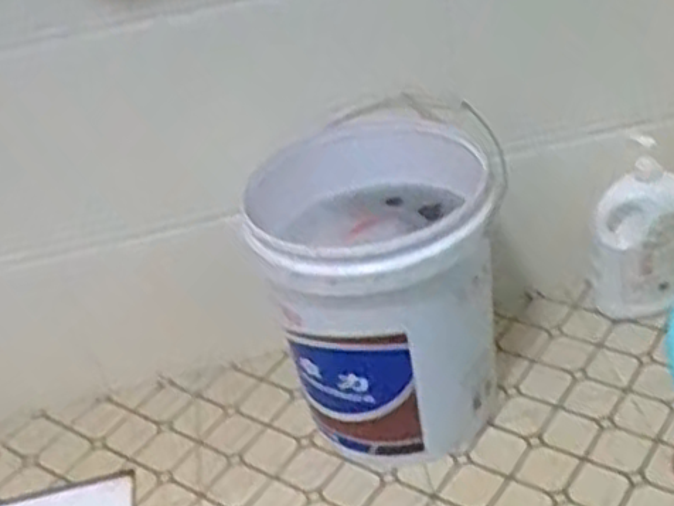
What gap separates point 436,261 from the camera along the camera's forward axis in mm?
1035

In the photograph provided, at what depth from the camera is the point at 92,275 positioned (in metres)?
1.469

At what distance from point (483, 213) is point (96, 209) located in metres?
0.571

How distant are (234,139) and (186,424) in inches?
17.39

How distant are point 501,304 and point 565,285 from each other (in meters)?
0.104

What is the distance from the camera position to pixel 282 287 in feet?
3.590

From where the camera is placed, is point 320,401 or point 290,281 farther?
point 320,401

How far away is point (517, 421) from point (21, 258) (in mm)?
737

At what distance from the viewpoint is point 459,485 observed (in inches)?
46.63

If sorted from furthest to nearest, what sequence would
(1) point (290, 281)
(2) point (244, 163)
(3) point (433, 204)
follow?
(2) point (244, 163) → (3) point (433, 204) → (1) point (290, 281)

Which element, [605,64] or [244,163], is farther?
[244,163]

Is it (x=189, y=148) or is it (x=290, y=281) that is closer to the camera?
(x=290, y=281)

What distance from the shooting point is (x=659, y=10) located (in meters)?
1.311

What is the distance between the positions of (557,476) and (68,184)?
74.1 centimetres

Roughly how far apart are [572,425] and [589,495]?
120mm

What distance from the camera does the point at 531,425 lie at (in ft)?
4.086

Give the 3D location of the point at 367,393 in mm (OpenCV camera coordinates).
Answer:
(38, 176, 1160)

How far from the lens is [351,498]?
1.203 m

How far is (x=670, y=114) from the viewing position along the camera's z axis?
1.361m

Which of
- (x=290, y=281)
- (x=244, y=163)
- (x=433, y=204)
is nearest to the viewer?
(x=290, y=281)

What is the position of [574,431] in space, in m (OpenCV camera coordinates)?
(0.318, 0.240, 1.226)

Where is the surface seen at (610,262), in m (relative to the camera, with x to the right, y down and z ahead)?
(0.425, 0.015, 1.412)

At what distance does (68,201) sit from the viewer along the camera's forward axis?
1271 mm
